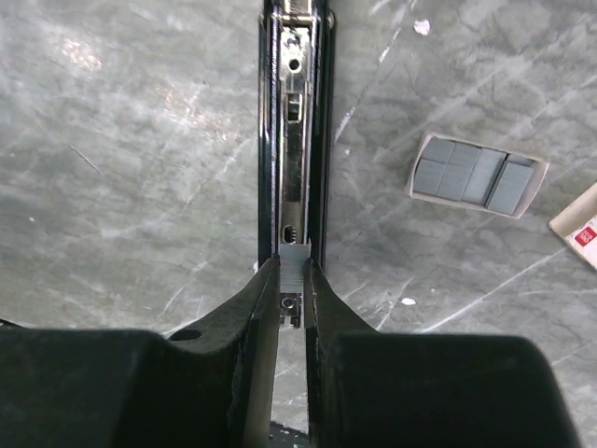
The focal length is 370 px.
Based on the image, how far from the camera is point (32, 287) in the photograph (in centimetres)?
21.7

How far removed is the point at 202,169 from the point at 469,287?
161 mm

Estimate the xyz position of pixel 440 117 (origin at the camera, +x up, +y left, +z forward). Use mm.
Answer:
(49, -63, 170)

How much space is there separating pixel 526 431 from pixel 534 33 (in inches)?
6.99

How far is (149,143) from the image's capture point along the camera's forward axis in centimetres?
17.8

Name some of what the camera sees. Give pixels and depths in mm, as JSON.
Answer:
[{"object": "stapler", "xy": [293, 140], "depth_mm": 149}, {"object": "tan-and-white box", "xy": [580, 228], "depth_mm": 174}, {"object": "staples", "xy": [293, 259], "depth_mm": 166}]

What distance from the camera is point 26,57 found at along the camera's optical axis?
163mm

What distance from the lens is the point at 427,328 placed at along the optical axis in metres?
0.223

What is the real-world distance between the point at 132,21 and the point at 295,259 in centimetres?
12.5

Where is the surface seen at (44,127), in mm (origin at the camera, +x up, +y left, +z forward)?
(46, 126, 176)

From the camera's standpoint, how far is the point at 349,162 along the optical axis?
0.180m

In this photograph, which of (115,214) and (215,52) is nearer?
(215,52)

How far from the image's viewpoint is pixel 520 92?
6.48 inches

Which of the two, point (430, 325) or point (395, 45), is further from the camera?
point (430, 325)

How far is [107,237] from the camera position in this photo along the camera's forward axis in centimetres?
20.1

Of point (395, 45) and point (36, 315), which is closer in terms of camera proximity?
point (395, 45)

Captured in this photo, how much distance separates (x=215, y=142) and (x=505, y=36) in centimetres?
13.7

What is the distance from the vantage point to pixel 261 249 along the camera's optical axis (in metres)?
0.178
